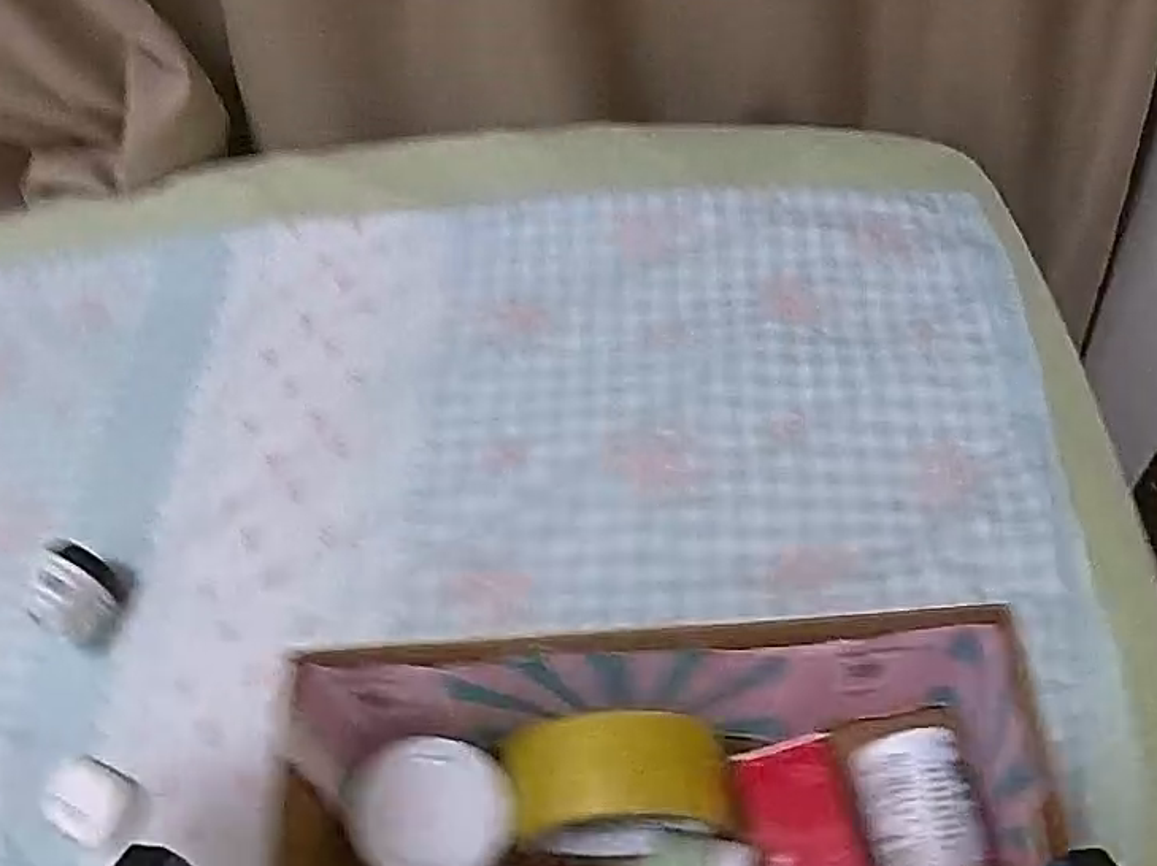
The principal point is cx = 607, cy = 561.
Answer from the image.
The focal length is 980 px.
The camera defines the axes x right, y down, z forward. What's the position of the white bottle relative to it in cm? -> (13.3, 11.6, 39.0)
so where's the yellow tape roll relative to the camera? x, y, z please, in cm, axes x right, y down, z forward. -> (0.4, 8.0, 38.2)
Give three numbers, x, y, z, in cm: the position of the white lid relative to the camera, with axes x right, y down, z forward. -> (-7.7, 10.5, 40.7)
